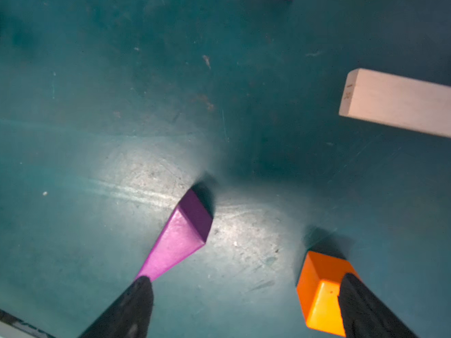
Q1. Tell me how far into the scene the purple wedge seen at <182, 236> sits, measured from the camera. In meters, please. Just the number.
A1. 0.129

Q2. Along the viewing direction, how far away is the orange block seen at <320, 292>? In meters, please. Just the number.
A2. 0.129

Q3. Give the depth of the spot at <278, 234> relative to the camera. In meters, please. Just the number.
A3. 0.156

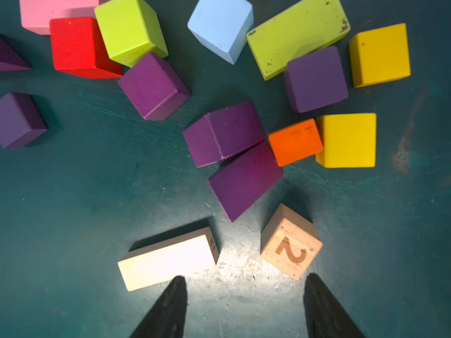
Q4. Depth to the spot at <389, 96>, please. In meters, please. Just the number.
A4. 0.151

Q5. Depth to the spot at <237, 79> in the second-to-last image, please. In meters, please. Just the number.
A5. 0.140

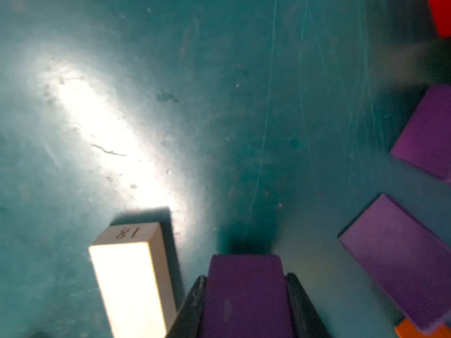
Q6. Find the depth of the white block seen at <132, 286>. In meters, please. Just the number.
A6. 0.101

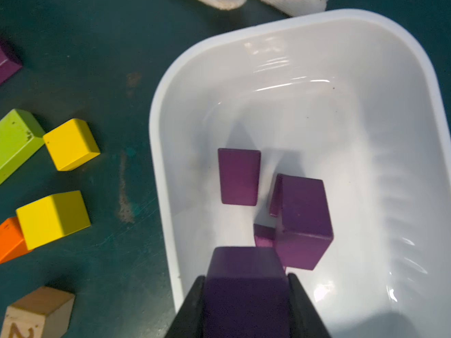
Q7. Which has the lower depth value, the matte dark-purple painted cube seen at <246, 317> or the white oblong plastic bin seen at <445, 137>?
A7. matte dark-purple painted cube

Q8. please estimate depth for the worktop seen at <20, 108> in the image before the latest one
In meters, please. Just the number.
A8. 0.097

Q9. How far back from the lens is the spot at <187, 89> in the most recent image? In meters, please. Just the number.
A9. 0.151

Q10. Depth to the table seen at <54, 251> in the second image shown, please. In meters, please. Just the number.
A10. 0.212

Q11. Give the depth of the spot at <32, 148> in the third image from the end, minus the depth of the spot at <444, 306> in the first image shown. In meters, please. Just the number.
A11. 0.045

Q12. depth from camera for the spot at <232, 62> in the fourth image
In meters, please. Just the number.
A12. 0.152

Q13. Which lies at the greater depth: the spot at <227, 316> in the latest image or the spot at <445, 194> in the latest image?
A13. spot at <445, 194> in the latest image

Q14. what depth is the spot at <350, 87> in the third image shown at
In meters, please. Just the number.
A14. 0.085

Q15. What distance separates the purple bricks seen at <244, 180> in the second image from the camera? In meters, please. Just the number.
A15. 0.151

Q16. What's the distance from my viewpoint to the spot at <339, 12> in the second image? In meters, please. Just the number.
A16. 0.135

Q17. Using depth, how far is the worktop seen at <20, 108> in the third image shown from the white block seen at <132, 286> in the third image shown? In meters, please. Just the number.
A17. 0.081

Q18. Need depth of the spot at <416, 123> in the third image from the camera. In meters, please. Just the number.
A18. 0.084

